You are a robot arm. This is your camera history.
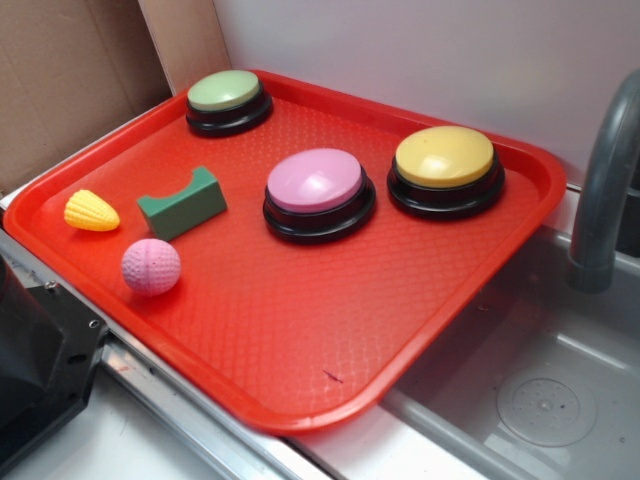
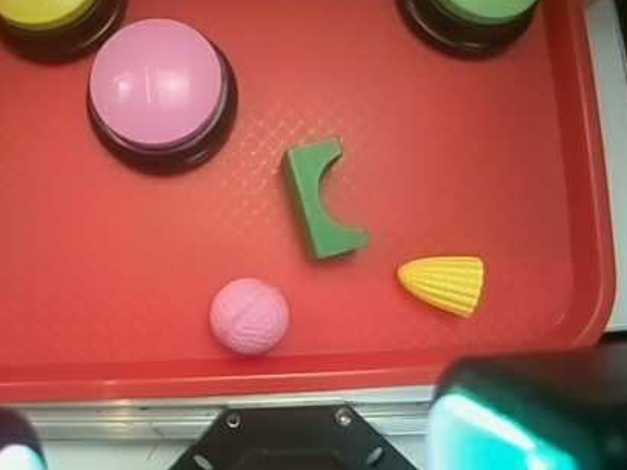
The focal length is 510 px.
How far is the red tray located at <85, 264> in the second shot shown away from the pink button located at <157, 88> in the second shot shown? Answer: ~0.107 m.
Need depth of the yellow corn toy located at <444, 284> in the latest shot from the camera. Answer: ~0.281 m.
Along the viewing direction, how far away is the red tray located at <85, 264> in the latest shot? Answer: ~0.275 m.
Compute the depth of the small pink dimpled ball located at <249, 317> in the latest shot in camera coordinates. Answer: ~0.253 m.
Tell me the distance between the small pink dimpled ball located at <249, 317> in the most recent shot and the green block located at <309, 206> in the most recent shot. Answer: ~0.067 m.
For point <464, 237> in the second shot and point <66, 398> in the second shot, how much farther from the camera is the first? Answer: ~0.054 m.
